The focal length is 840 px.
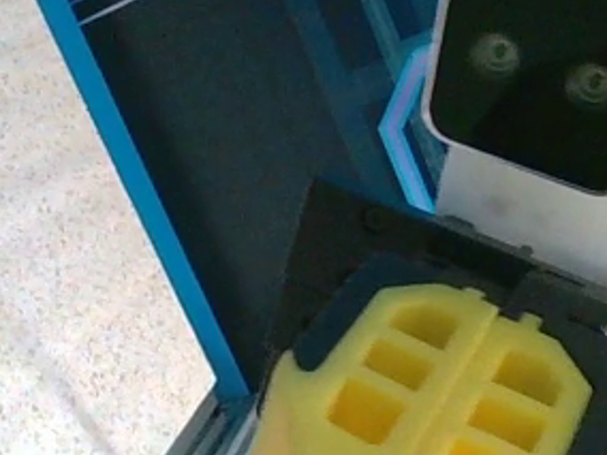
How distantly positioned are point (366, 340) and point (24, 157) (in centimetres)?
49.2

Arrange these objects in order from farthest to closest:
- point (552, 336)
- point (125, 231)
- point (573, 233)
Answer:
point (125, 231) → point (573, 233) → point (552, 336)

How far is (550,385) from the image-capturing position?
0.134 m

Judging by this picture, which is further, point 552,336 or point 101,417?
point 101,417

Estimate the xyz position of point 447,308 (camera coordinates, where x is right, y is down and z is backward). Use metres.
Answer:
(0.025, 0.014, -0.143)

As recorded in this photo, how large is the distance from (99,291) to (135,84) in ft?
0.687

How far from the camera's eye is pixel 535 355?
0.450ft

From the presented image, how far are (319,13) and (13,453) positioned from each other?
1.303ft

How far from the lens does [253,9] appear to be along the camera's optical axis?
0.682 m

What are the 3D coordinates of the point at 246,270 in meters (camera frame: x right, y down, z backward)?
(-0.050, 0.038, -0.754)

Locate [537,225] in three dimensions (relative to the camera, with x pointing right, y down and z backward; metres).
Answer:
(0.049, -0.001, -0.171)

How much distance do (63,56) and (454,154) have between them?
0.562 m

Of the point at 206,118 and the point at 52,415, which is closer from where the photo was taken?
the point at 52,415

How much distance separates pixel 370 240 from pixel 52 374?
41.0 centimetres

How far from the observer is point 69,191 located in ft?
2.018

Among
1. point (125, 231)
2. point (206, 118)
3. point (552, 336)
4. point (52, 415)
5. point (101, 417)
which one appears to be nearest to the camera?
point (552, 336)

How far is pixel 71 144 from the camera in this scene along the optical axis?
0.634 m

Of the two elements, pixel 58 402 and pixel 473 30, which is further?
pixel 58 402

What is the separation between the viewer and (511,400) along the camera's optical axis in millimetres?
129

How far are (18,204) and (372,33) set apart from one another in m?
0.301

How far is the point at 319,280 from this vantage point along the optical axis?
0.582 ft

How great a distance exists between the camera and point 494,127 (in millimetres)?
155

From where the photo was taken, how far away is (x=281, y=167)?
0.717 m
